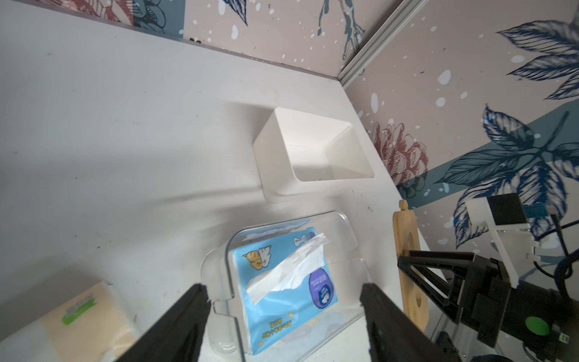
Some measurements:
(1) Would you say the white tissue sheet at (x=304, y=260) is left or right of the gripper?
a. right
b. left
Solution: a
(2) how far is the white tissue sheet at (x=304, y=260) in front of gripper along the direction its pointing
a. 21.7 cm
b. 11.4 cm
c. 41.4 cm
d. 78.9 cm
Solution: b
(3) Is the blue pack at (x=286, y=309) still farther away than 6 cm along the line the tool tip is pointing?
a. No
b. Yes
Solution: b
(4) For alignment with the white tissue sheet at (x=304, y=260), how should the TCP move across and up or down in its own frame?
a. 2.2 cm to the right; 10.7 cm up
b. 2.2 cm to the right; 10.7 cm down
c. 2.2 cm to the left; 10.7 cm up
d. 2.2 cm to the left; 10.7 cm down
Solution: b
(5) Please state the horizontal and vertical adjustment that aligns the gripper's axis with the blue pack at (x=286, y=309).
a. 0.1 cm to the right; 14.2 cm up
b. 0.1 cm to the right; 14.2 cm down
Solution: b
